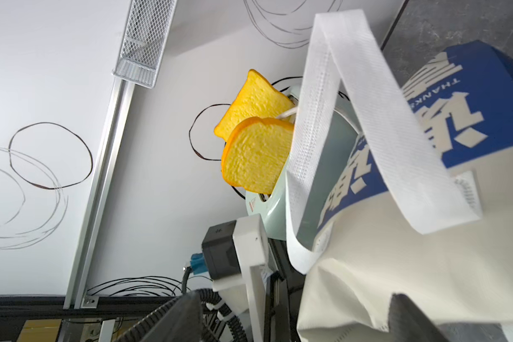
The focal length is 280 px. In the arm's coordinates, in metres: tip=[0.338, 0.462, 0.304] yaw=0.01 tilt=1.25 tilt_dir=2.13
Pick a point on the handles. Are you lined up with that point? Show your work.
Handles: at (374, 124)
Where the gripper would land if lowered straight down: (433, 308)
Offset right in the image ≈ 0.013 m (measured parallel to the ground, though from here the point appears left of the landing spot)
Offset up in the image ≈ 0.073 m
Image right, in the arm's axes = (cos(yaw), sin(yaw)) = (cos(0.01), sin(0.01)) = (1.000, 0.010)
Image up, in the arm's axes = (-sin(yaw), cos(yaw)) = (-0.010, 1.000)
Move = offset right × image right + offset up × image up = 0.013 × (1.000, 0.010) + 0.073 × (-0.010, 1.000) = (0.012, 0.073) m
Goal = tip + move = (0.338, 0.462) + (0.012, 0.073) = (0.350, 0.535) m
Length of the move = √(0.012² + 0.073²) = 0.074 m
Lined up (within 0.02 m)? 0.074 ≥ 0.02, so no
